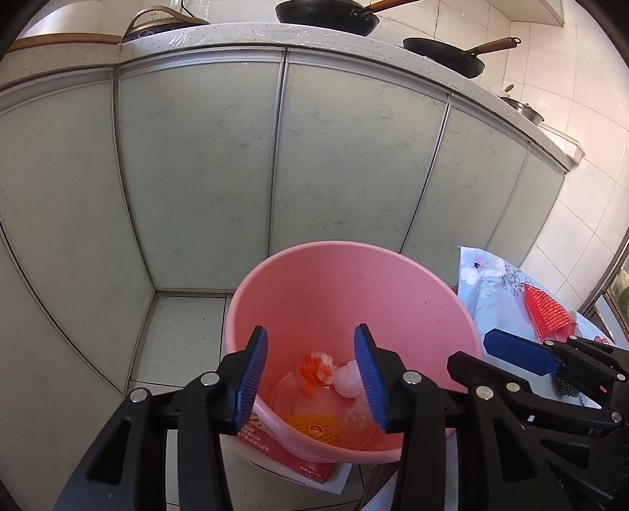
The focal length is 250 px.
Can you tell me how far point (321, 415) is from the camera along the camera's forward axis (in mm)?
298

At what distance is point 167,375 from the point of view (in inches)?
20.70

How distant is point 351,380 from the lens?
32.5 cm

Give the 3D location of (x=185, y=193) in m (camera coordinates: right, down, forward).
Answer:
(-0.307, -0.150, 0.527)

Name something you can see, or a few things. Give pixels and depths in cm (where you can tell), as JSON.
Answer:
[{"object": "red net sheet", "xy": [545, 315]}, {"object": "crumpled clear plastic bag", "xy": [347, 381]}, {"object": "red printed box", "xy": [298, 459], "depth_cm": 26.3}, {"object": "floral cloth", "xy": [487, 280], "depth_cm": 27.2}, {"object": "pink bucket", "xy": [355, 285], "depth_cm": 30.2}, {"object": "orange-and-white crumpled wrapper", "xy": [317, 370], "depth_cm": 33.3}]

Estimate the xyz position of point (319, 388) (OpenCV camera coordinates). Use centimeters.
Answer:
(0.7, 19.5, 33.3)

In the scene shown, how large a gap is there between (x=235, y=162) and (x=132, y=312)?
485 millimetres

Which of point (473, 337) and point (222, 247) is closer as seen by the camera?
point (473, 337)

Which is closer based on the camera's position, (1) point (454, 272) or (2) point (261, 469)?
(2) point (261, 469)

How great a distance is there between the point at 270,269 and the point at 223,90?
41.1 cm

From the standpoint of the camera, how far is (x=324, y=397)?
0.32 meters

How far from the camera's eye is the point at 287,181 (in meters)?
0.56

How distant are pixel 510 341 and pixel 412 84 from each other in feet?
1.82

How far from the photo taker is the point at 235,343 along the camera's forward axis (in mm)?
160

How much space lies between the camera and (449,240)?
750mm

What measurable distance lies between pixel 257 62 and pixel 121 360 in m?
0.74

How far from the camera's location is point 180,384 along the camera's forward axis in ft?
1.70

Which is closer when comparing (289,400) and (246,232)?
(289,400)
